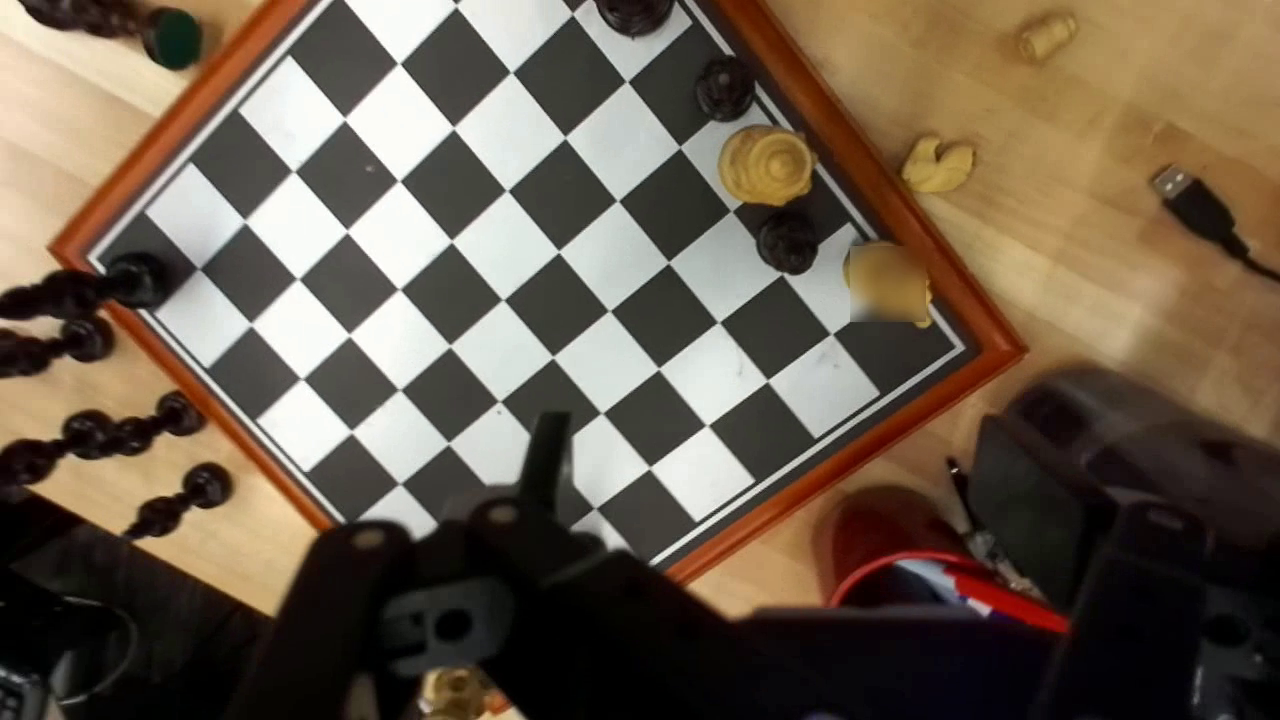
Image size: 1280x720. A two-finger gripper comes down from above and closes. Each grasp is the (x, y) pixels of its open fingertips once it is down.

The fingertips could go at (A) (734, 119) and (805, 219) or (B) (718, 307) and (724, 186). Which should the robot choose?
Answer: A

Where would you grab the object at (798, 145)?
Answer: [[765, 229], [782, 99]]

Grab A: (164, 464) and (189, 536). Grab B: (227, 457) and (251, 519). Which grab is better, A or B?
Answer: A

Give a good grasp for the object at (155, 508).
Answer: [[168, 467], [187, 532]]

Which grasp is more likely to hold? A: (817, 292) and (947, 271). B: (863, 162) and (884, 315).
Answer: A

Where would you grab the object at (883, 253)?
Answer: [[869, 205], [893, 353]]

